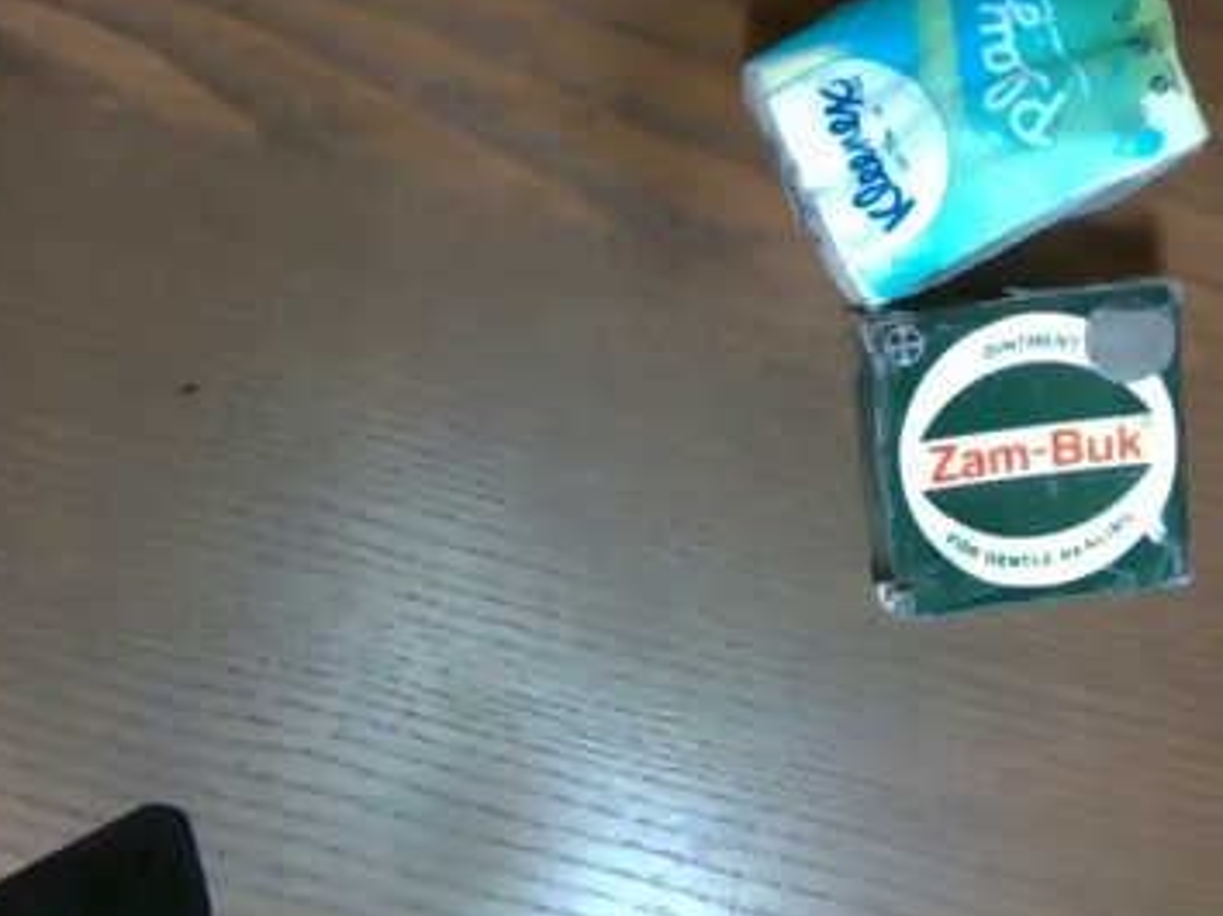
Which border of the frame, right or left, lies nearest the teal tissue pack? Right.
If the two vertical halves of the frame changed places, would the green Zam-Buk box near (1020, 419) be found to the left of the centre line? Yes.
